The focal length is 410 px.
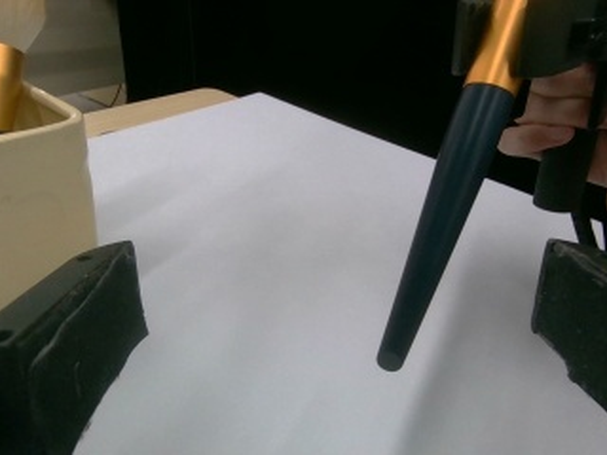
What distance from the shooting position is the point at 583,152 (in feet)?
0.684

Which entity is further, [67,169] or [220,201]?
[220,201]

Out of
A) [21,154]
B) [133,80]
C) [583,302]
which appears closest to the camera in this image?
[583,302]

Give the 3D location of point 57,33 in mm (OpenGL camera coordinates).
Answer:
(-859, 679, -1411)

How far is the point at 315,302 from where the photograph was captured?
0.289 m

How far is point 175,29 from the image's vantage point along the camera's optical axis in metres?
1.337

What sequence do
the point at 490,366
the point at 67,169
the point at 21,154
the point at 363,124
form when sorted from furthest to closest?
1. the point at 363,124
2. the point at 490,366
3. the point at 67,169
4. the point at 21,154

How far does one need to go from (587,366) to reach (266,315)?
21.3cm

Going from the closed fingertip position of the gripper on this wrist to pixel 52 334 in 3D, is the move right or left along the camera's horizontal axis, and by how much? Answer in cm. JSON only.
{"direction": "left", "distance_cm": 4.6}

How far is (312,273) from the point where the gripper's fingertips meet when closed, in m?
0.202

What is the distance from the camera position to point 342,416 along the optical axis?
222mm

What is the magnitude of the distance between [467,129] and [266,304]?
0.187m

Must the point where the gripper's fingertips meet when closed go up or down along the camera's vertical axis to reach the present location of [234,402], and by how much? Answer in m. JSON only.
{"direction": "down", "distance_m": 0.085}

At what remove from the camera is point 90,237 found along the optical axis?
0.248 meters

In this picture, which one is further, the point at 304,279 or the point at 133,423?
the point at 304,279

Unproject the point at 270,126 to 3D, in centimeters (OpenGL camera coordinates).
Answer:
(-4.4, 13.4, -54.3)

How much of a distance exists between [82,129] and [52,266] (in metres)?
0.080

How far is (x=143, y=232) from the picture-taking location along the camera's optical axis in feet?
1.032

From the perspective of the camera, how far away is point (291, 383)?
0.761 feet

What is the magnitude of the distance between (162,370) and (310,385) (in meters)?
0.082

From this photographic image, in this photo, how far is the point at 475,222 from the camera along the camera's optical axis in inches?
16.92

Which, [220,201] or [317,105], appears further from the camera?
[317,105]

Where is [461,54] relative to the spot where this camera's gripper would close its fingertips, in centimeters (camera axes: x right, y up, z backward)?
(4.5, 6.5, -2.3)

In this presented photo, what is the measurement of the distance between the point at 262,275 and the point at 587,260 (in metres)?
0.242

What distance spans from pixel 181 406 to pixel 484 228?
1.118 feet

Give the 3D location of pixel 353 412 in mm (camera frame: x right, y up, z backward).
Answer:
(27, -101, -225)

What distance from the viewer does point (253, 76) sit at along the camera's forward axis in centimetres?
129.7
